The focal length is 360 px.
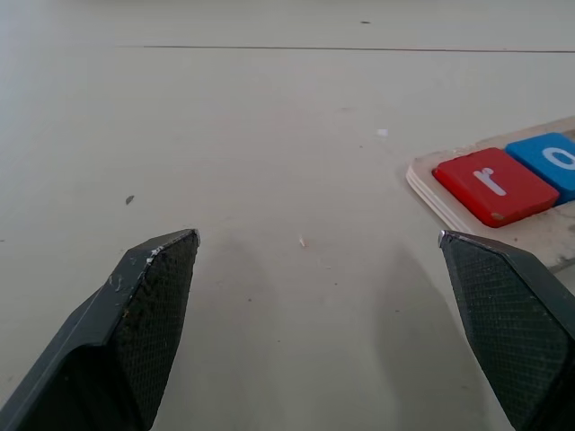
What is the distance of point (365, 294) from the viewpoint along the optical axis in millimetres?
106

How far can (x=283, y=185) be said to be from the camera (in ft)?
0.442

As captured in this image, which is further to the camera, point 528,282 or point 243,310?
point 243,310

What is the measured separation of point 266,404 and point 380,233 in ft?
0.216

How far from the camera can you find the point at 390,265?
4.45 inches

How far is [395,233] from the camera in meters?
0.122

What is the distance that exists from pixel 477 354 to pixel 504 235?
1.91 inches

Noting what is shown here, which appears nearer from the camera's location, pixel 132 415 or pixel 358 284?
pixel 132 415

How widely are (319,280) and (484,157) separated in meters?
0.082

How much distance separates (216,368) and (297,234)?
0.050 m

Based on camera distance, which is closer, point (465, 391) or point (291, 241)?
point (465, 391)

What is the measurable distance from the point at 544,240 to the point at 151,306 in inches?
4.64

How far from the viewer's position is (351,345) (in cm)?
9.5

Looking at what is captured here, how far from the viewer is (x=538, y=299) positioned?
0.202ft

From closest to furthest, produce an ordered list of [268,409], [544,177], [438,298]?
1. [268,409]
2. [438,298]
3. [544,177]

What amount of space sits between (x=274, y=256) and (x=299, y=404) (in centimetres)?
4.5

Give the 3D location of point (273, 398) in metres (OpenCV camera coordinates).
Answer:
(-0.003, 0.044, 0.086)

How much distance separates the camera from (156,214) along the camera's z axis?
12.2 cm

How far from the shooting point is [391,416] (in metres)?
0.084

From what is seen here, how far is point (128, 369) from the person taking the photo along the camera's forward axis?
0.201 ft

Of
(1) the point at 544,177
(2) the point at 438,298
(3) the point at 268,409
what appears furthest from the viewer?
(1) the point at 544,177

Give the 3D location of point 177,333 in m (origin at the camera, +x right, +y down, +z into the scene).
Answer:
(-0.026, 0.027, 0.084)

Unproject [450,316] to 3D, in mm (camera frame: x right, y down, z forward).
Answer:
(47, 28, 101)
